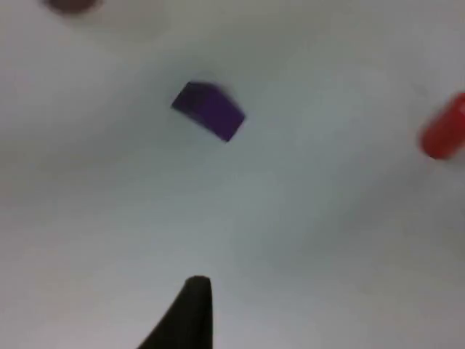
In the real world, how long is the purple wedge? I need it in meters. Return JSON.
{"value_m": 0.058}
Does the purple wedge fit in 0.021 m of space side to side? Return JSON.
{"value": false}
